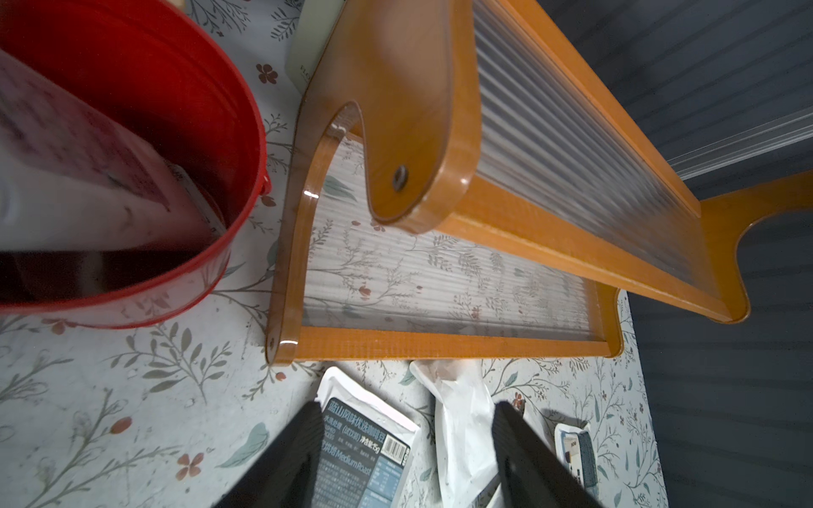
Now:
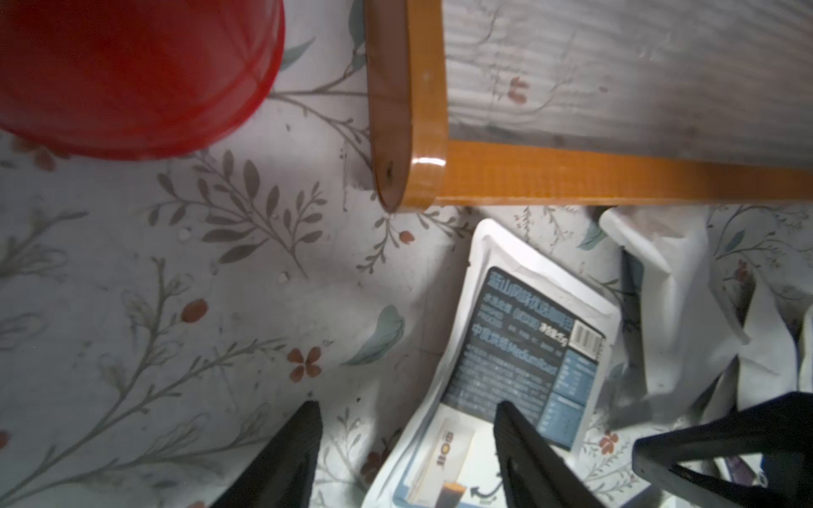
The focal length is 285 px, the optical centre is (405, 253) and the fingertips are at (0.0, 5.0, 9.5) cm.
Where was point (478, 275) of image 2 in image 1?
[322, 403]
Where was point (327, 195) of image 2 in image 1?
[233, 349]
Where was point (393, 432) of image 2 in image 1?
out of view
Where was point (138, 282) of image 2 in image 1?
[89, 405]
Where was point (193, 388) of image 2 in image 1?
[100, 484]
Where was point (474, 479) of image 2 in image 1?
out of view
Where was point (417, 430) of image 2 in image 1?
out of view
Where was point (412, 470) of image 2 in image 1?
out of view
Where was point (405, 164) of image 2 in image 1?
[276, 344]
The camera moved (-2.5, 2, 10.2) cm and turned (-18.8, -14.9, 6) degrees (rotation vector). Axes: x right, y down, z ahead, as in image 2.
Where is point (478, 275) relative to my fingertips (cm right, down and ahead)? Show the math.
In image 1: (322, 403)
Lens distortion: small
Without the rotation = (322, 403) rotated by (18.8, 14.9, -6) degrees = (413, 298)
Shift in x = 413 - 478 = -65 px
Pixels from centre = 413 - 405 = 8 px
Depth = (focal length × move right - pixels from centre × move ahead) / shift = (285 × (-2.5) - 8 × 10.2) / (-65) = (-712.5 - 81.6) / (-65) = -794.1 / (-65) = 12.2 cm
Right of the camera = (x - centre x) × depth / focal length = (478 - 405) × 12.2 / 285 = 3.1 cm
Down from the camera = (y - centre y) × depth / focal length = (275 - 253) × 12.2 / 285 = 0.9 cm
From the fingertips = (right, down, depth) - fingertips = (3.1, 0.9, 12.2) - (0.0, 5.0, 9.5) = (3.1, -4.1, 2.7) cm
Between the fingers? no
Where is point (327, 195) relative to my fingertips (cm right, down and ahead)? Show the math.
In image 1: (233, 349)
Lens distortion: small, but non-square pixels can throw off triangulation
Depth ≈ 10.4 cm
Right of the camera = (x - centre x) × depth / focal length = (327 - 405) × 10.4 / 285 = -2.8 cm
Down from the camera = (y - centre y) × depth / focal length = (195 - 253) × 10.4 / 285 = -2.1 cm
From the fingertips = (right, down, depth) - fingertips = (-2.8, -2.1, 10.4) - (0.0, 5.0, 9.5) = (-2.8, -7.1, 0.9) cm
Between the fingers? no
